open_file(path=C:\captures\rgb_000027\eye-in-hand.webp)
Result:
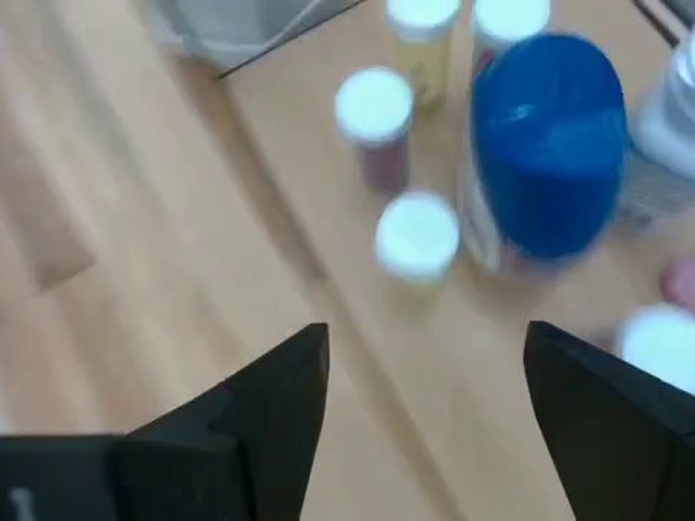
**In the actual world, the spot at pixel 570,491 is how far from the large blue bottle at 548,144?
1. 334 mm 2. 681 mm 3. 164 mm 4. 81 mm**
4

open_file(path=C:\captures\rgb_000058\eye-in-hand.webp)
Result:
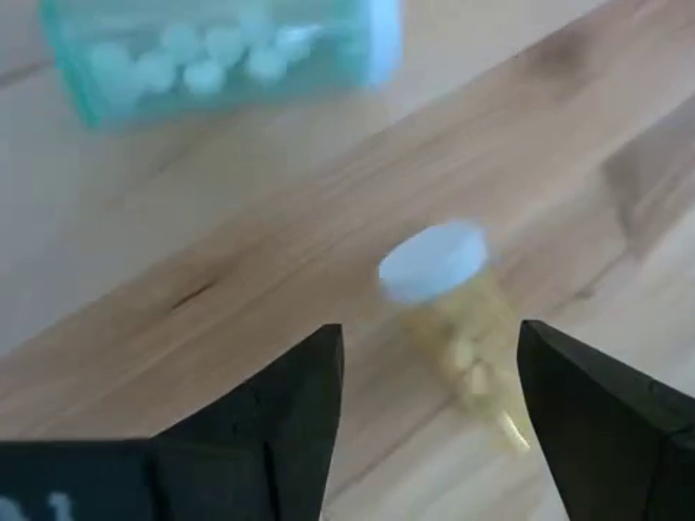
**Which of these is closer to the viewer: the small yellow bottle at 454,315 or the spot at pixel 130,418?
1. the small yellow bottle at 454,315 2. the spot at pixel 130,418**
2

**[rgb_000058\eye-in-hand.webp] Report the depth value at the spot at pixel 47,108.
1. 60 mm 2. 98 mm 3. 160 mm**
2

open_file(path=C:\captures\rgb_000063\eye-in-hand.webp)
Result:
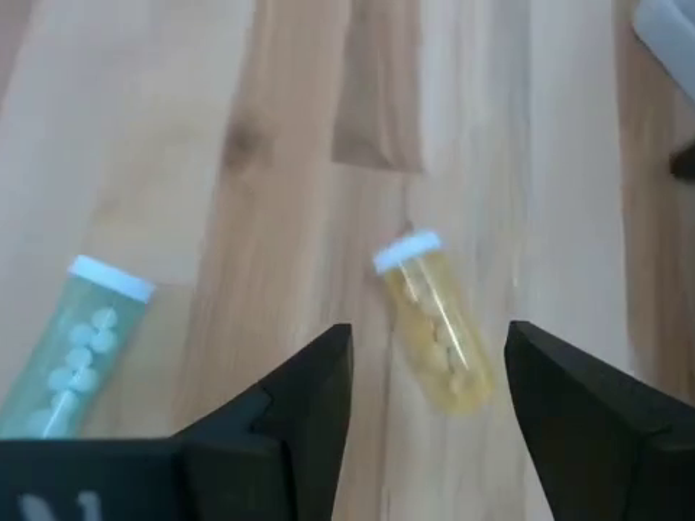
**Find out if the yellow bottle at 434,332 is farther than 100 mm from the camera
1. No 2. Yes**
2

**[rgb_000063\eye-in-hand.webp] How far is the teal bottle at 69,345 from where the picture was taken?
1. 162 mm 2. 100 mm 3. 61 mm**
1

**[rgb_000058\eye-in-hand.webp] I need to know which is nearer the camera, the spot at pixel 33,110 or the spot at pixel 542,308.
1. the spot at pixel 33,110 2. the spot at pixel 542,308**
1

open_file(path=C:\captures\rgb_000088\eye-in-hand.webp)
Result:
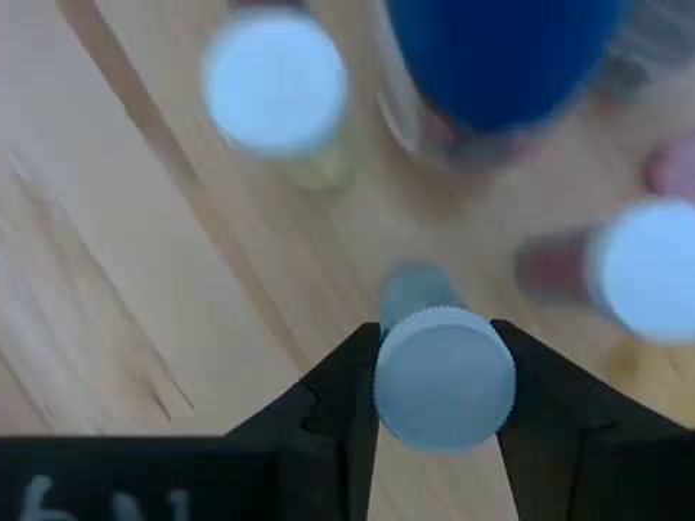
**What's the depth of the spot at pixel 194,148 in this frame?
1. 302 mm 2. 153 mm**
2

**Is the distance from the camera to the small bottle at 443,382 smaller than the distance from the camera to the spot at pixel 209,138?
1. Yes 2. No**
1

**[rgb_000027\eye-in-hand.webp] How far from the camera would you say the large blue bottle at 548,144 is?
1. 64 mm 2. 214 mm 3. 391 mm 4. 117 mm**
4

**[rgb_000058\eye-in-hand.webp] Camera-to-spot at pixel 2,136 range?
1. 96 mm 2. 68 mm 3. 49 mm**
1

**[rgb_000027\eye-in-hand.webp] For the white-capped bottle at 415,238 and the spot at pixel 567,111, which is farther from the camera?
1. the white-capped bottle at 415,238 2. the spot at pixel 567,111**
1

